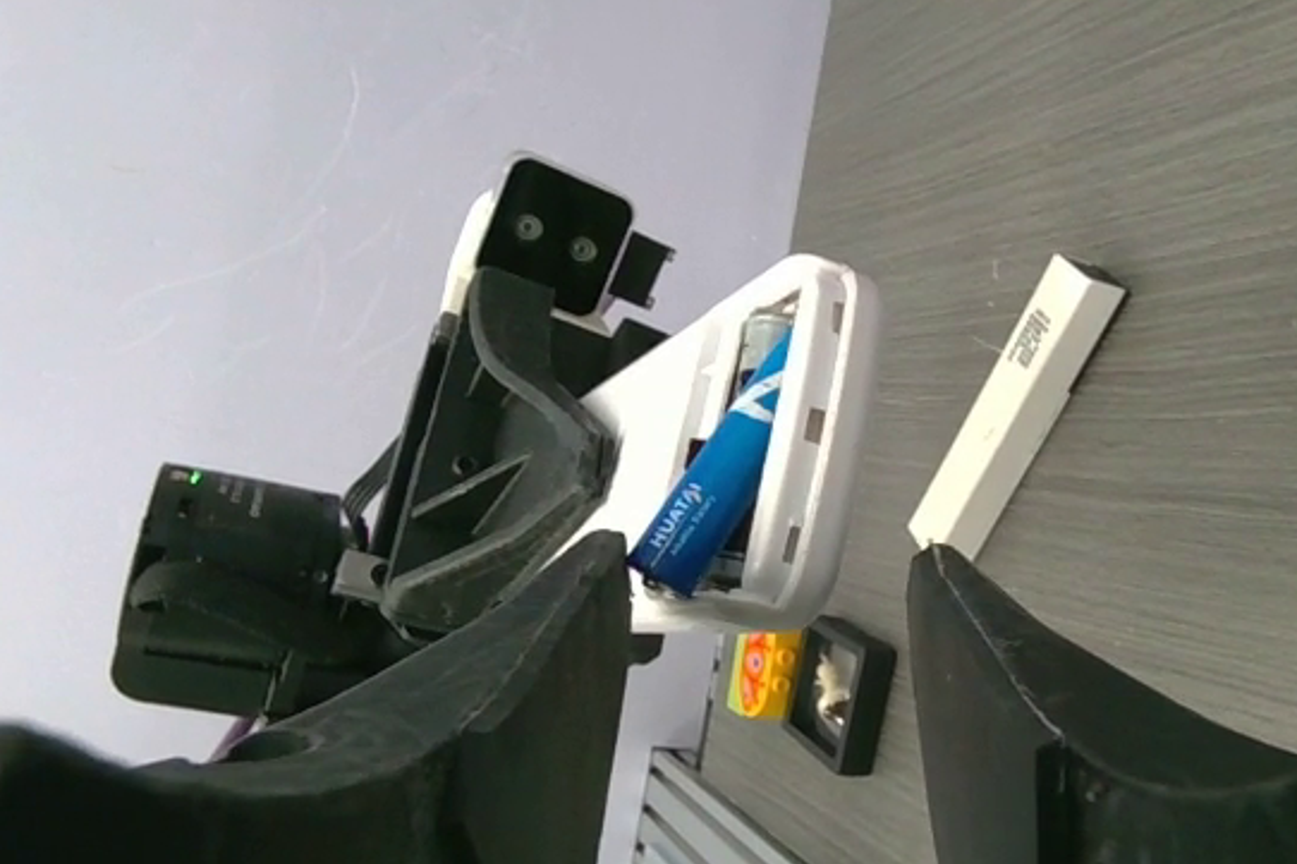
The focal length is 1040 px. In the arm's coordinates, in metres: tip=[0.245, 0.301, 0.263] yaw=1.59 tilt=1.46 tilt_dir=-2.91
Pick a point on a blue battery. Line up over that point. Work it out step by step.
Blue battery: pixel (709, 506)
Where the gripper would land: (767, 567)
Gap right in the image ~ 0.006 m, ignoring height (the point only appears left of the landing spot because of the viewpoint)
Gap up in the image ~ 0.005 m
Image right, in the arm's axes = (cos(yaw), sin(yaw)) = (cos(1.59), sin(1.59)) = (-0.019, 1.000)
Image up, in the arm's axes = (-sin(yaw), cos(yaw)) = (-1.000, -0.019)
Move = gap right * image right + gap up * image up = 0.006 * (-0.019, 1.000) + 0.005 * (-1.000, -0.019) = (-0.005, 0.006) m
Target = tip + move = (0.245, 0.301) + (-0.005, 0.006) = (0.240, 0.307) m
Length of the move = sqrt((-0.005)**2 + 0.006**2) = 0.008 m
Lined up to begin with (within 0.02 m)? 0.008 < 0.02, so yes
